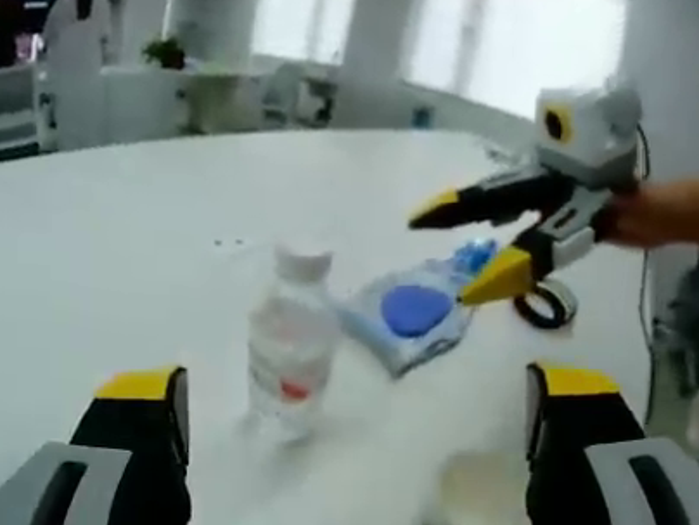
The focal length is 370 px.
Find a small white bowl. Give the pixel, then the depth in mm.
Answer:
[476,501], 178 mm

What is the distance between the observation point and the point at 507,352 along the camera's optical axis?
0.424 meters

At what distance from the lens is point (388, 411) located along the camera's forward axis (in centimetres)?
33.0

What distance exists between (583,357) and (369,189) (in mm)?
575

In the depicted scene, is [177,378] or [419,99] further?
[419,99]

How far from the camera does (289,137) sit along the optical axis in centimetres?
112.1

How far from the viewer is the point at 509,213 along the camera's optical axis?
285 millimetres

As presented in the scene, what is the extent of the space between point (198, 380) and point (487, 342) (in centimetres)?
33.7

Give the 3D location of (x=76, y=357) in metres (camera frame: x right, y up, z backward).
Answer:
(-0.267, -0.105, -0.283)

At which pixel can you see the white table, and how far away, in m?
(70, 238), 0.434 m

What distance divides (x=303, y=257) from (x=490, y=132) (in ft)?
8.572

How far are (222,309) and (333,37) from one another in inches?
136.11

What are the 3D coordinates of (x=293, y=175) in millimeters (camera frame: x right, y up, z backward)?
(-129, 197, -822)

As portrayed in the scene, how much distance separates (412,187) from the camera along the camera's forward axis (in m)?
0.904

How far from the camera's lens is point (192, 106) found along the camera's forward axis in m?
3.585

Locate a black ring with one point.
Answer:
(551, 304)

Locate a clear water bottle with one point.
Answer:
(289, 350)

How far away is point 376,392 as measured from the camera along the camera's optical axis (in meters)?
0.347

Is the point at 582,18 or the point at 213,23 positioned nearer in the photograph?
the point at 582,18

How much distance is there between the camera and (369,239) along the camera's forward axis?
24.29 inches

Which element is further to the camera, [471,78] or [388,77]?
[388,77]
